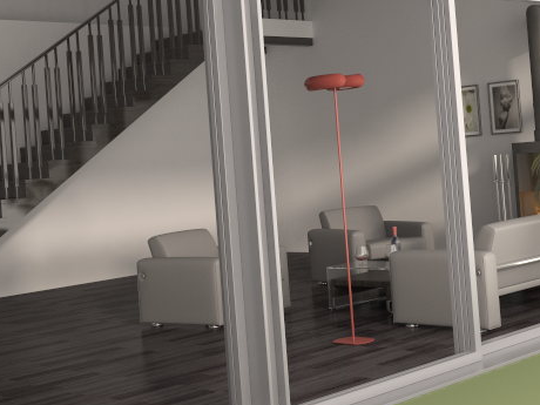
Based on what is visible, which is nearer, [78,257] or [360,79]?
[360,79]

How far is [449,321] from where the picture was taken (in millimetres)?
7093

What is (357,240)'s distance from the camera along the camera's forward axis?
9.61m

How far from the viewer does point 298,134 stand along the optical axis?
44.9ft

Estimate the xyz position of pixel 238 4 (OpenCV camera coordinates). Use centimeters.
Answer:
(-14, -91, 471)

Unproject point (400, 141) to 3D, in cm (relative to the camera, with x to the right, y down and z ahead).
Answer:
(158, -73, 1246)

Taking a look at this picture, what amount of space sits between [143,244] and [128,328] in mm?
4274

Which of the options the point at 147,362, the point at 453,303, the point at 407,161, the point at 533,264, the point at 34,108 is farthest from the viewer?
the point at 407,161

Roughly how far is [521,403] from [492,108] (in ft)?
22.4

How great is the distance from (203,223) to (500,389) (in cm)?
827

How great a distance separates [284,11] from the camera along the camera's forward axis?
13.1m

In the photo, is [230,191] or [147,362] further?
[147,362]

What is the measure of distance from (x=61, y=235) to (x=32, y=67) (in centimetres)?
219

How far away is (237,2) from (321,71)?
8660 millimetres

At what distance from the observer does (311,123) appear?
44.3 feet

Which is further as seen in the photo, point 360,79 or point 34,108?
point 34,108

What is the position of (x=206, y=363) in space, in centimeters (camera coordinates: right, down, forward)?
(-40, 102, 672)

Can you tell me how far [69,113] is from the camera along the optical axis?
38.7ft

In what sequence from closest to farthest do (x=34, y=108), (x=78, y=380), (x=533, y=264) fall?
(x=78, y=380)
(x=533, y=264)
(x=34, y=108)

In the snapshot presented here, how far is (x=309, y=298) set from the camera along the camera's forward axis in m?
9.31

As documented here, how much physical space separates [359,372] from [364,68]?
7.25 metres

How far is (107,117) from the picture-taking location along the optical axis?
11289mm

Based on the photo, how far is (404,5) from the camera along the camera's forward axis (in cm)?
1223
